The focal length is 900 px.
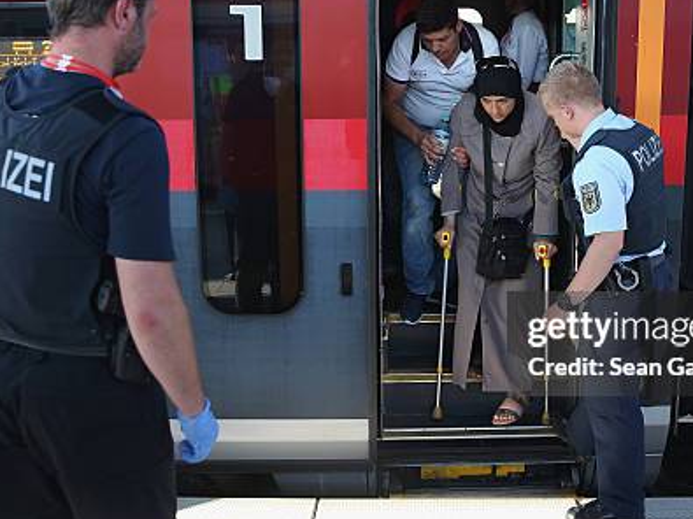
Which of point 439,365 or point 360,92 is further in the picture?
point 439,365

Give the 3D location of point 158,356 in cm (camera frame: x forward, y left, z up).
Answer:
(187, 38, -20)

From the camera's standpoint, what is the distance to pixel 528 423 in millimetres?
4023

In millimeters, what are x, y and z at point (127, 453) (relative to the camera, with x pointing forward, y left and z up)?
(1928, 455, -403)

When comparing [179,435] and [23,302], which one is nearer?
[23,302]

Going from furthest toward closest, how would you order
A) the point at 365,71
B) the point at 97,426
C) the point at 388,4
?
1. the point at 388,4
2. the point at 365,71
3. the point at 97,426

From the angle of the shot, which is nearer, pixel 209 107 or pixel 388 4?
pixel 209 107

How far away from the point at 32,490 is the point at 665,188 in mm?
2466

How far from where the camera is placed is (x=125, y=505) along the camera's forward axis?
6.36 feet

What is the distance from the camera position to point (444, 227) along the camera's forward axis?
4.14 metres

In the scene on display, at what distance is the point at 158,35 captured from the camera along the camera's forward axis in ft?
10.9

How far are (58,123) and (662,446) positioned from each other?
273cm

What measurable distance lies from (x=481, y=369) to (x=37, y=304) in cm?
277

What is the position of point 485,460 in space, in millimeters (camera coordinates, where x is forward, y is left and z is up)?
(3685, -570, -824)

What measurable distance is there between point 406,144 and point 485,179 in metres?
0.61

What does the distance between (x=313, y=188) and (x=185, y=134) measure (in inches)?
20.3

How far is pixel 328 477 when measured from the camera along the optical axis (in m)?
3.65

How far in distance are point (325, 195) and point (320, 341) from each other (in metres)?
0.57

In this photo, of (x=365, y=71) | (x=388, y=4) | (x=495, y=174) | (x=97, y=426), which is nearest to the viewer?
(x=97, y=426)

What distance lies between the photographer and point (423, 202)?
4.36 metres

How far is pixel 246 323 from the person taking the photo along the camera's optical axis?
3531 mm

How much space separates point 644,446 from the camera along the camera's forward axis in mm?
3490

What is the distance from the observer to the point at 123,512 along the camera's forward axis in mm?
1939
